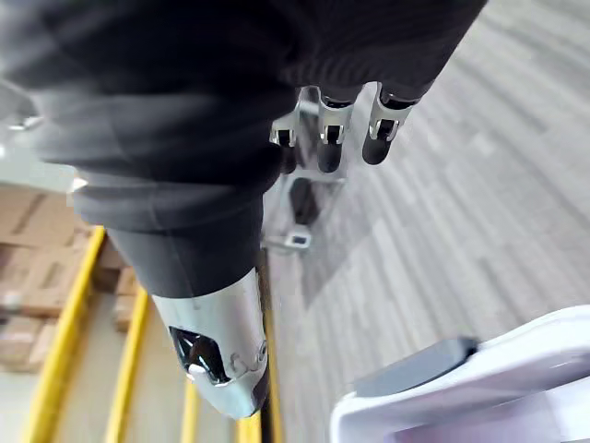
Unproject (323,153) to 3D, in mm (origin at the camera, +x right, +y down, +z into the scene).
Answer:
(23, -52, 188)

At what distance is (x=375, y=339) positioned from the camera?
1060mm

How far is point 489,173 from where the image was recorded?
0.722 m

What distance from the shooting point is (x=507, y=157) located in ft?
2.242

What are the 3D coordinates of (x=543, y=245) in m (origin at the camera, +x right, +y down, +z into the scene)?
(0.539, 0.033, 0.592)

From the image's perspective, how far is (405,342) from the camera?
0.924 m

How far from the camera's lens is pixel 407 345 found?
91.0 cm

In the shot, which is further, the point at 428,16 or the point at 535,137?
the point at 535,137

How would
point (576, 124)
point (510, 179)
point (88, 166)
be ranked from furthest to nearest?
point (510, 179) > point (576, 124) > point (88, 166)

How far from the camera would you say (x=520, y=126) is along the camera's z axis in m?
0.664

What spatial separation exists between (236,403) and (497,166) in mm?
851

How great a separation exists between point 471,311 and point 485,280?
3.60 inches

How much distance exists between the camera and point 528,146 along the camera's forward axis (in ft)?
2.109

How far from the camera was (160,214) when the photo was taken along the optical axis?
0.053 m

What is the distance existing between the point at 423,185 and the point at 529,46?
0.414 m

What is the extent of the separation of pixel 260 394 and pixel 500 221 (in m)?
0.790

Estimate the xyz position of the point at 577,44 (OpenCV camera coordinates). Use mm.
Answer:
(602, -387, 563)

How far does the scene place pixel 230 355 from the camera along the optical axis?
7.2 cm

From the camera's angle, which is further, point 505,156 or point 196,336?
point 505,156

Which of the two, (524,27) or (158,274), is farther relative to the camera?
(524,27)

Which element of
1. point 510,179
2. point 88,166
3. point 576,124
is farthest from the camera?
point 510,179

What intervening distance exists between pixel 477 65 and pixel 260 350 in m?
1.018

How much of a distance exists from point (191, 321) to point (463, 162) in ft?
3.017
